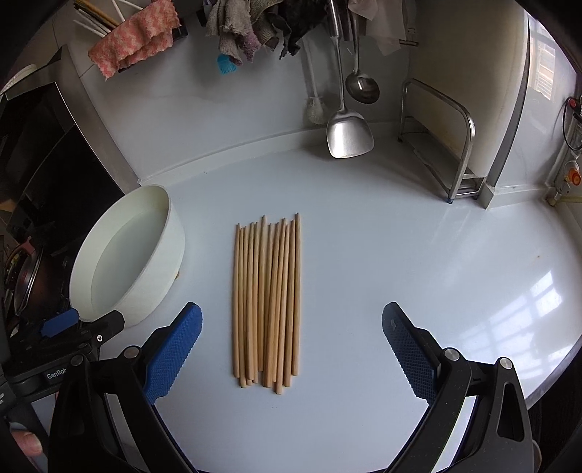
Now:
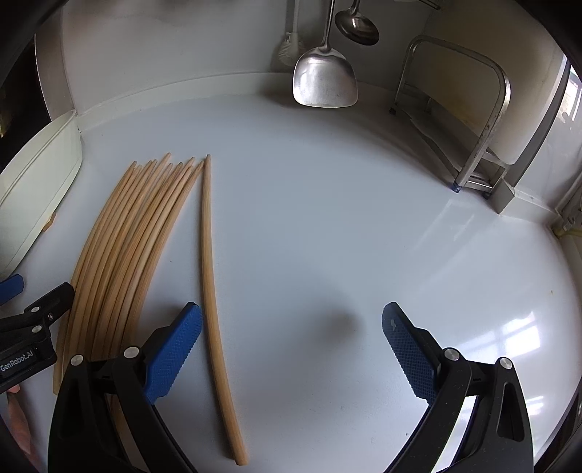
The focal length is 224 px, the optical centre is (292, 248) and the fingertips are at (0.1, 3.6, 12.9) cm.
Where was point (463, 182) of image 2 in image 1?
[453, 196]
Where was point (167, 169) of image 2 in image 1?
[270, 228]
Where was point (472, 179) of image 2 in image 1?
[460, 191]
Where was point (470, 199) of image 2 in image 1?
[463, 204]
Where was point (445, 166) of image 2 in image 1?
[440, 185]
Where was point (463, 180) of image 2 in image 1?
[453, 195]
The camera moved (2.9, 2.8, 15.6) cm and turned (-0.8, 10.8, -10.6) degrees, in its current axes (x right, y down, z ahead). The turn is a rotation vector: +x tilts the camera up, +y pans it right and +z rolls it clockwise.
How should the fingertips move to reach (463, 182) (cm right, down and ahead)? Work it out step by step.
Same point in image 1: (453, 196)
Lens distortion: too large to triangulate
Depth ≈ 19.3 cm
Right of the camera ≈ 19.5 cm
Down from the camera ≈ -7.6 cm
Offset = (right, down, depth) - fingertips = (19.5, -7.6, 19.3) - (0.1, 3.6, 12.9) = (19.4, -11.2, 6.4) cm
Between the fingers? no
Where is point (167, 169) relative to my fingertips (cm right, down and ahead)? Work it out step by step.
Same point in image 1: (270, 228)
Lens distortion: too large to triangulate
Depth ≈ 18.2 cm
Right of the camera ≈ -12.0 cm
Down from the camera ≈ -7.6 cm
Offset = (right, down, depth) - fingertips = (-12.0, -7.6, 18.2) - (0.1, 3.6, 12.9) = (-12.1, -11.2, 5.3) cm
Between the fingers? no
